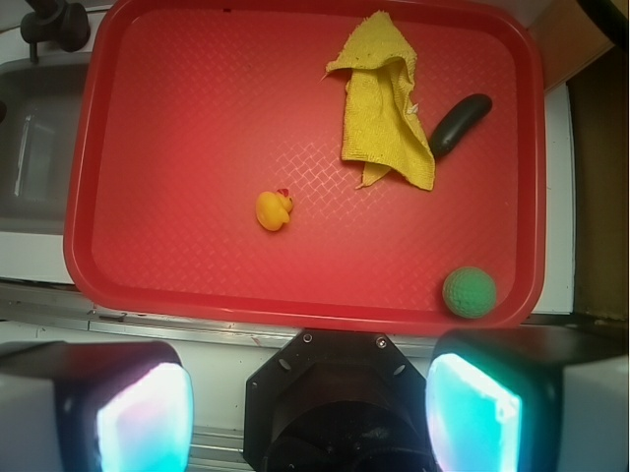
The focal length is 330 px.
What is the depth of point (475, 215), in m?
0.283
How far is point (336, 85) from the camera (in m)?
0.292
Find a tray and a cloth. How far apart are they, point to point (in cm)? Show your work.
Tray: pixel (198, 118), depth ≈ 29.1 cm
Cloth: pixel (384, 99), depth ≈ 27.9 cm
Gap in the image plane ≈ 16.6 cm
Depth gap = 29.1 - 27.9 = 1.2 cm
Distance = √(gap in the image plane² + depth gap²) = √(16.6² + 1.2²) = 16.6 cm
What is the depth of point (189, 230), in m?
0.284
